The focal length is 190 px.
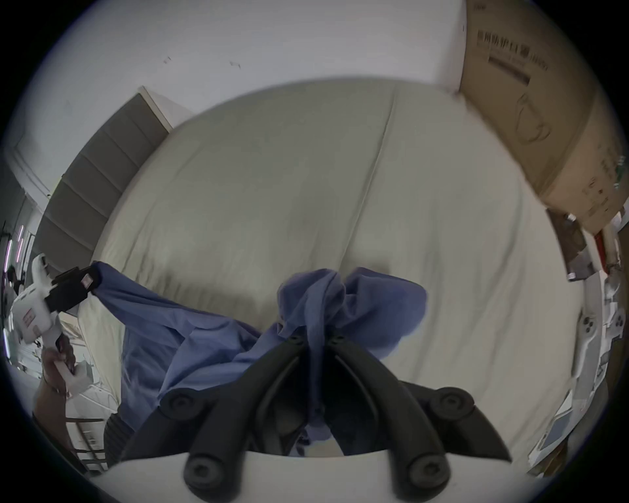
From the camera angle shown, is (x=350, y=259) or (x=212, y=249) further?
(x=212, y=249)

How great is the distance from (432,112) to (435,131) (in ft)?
0.42

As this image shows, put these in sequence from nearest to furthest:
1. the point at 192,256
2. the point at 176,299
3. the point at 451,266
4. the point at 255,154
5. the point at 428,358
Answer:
the point at 428,358 → the point at 451,266 → the point at 176,299 → the point at 192,256 → the point at 255,154

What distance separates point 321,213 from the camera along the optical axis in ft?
0.81

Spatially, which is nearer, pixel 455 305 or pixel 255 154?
pixel 455 305

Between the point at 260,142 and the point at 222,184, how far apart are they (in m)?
0.14

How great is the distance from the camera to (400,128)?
313 millimetres

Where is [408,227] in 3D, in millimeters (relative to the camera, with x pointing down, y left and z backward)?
(-31, -119, -217)

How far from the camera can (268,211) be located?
0.26m

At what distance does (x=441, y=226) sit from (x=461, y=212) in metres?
0.05

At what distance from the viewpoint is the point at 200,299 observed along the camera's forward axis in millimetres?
222

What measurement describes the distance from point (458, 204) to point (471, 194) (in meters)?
0.05

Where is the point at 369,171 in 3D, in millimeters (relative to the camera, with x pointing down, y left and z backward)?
(-125, -86, -265)

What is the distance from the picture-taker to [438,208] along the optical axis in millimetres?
222

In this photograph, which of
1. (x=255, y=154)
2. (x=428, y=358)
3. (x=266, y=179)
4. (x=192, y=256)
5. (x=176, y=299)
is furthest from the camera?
(x=255, y=154)

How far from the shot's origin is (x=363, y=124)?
331mm

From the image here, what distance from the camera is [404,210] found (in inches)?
8.96

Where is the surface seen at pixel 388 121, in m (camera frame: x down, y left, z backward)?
(-0.295, -0.167, -0.330)

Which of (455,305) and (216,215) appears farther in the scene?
(216,215)

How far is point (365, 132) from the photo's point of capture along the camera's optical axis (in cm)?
31.6

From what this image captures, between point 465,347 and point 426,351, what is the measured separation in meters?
0.05

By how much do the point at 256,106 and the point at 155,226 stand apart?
0.50m

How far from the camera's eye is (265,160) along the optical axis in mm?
319
